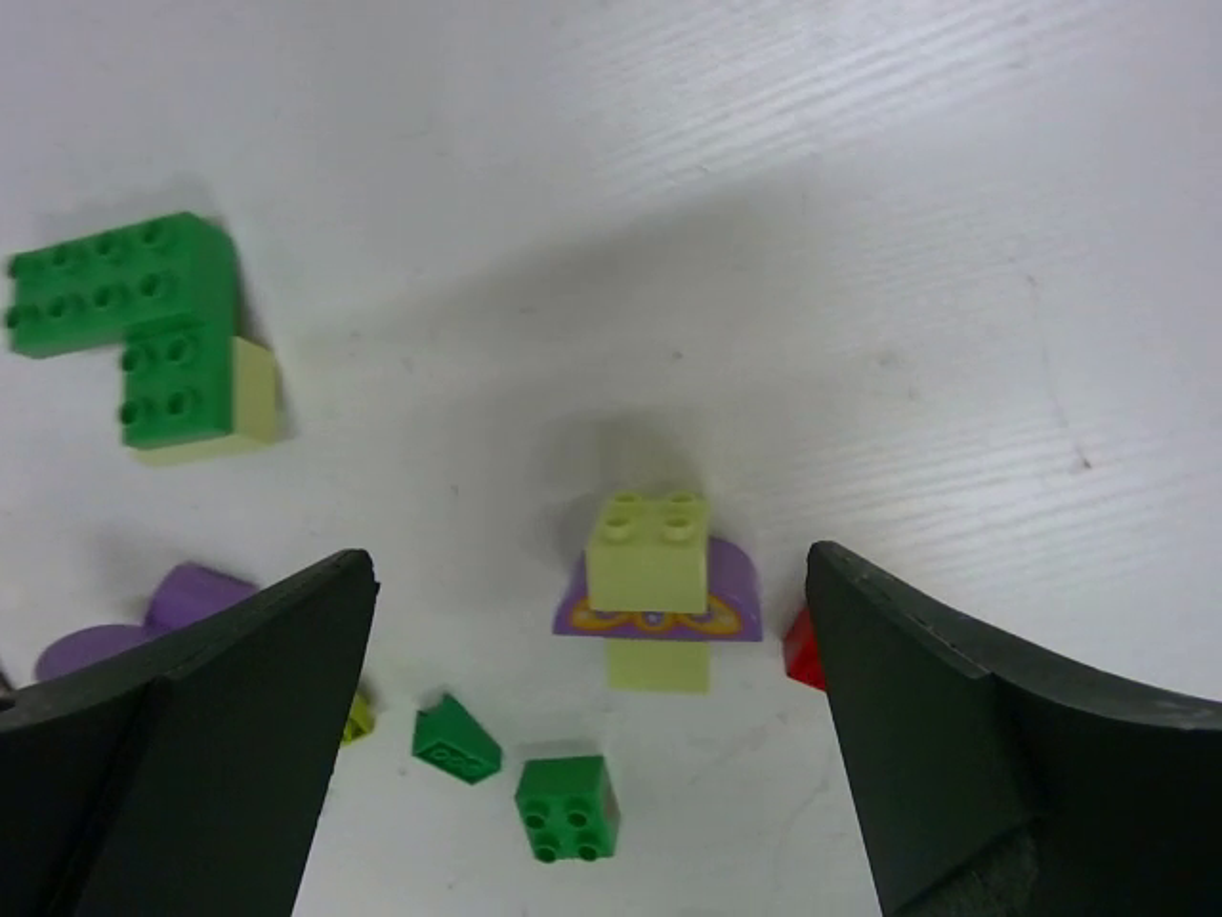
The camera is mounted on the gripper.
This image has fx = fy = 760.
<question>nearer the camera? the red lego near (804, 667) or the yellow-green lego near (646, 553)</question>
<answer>yellow-green lego</answer>
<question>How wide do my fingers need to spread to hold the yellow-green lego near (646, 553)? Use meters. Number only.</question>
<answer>0.031</answer>
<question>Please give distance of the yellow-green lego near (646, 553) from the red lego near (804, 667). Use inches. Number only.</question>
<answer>3.1</answer>
